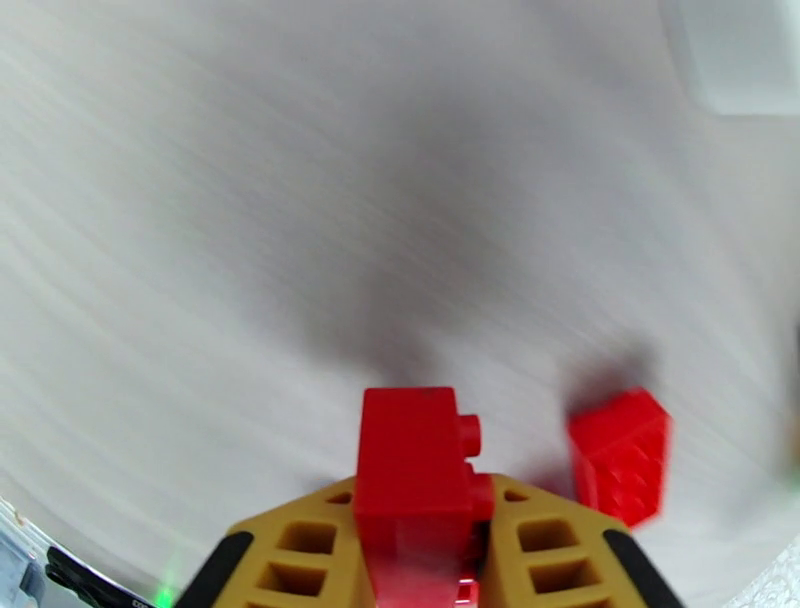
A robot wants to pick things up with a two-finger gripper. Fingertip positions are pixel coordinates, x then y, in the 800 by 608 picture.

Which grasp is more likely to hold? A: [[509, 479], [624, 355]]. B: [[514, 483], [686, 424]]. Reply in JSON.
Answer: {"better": "B", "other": "slips"}

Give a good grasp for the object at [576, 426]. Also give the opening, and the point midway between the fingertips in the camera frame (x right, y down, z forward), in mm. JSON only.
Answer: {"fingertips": [[567, 501], [670, 397]], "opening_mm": 57, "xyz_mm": [78, 60, 136]}

